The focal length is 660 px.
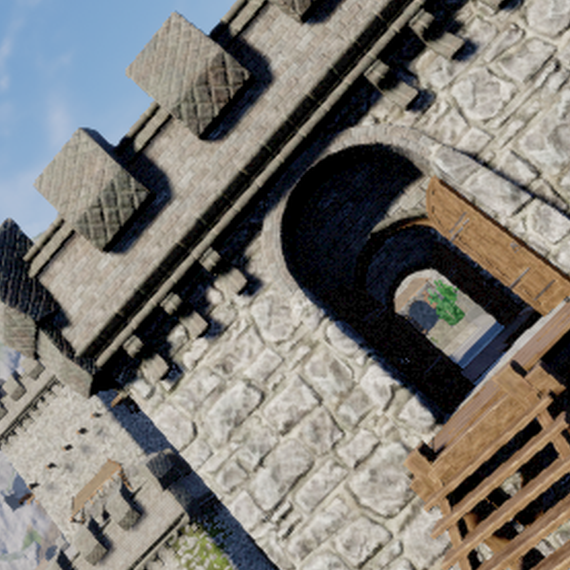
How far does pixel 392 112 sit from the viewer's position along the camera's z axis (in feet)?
35.6

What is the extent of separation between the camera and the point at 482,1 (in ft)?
34.9

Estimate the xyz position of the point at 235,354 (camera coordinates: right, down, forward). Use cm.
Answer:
(-90, 113, 1110)

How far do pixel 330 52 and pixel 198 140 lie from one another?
2.56m

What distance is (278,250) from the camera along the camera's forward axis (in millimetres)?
10989

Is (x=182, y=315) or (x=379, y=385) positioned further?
(x=182, y=315)

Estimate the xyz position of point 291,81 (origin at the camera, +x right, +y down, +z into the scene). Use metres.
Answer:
(0.04, -3.37, 10.75)

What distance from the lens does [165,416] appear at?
11269 mm

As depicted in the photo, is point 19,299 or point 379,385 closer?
point 379,385

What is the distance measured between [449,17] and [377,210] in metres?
3.30

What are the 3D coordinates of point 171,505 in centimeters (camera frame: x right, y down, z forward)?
(-681, 1262, 3850)

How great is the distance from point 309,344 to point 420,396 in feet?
5.92

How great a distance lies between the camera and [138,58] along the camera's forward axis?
35.4 feet

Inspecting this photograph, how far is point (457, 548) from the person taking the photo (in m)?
7.02

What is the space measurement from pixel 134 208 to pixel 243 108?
249cm

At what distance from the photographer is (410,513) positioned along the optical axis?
10.4m

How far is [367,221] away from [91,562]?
3471 cm

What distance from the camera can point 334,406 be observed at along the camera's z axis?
35.1 ft

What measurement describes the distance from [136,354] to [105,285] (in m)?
1.33

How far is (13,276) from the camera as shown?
11310 mm
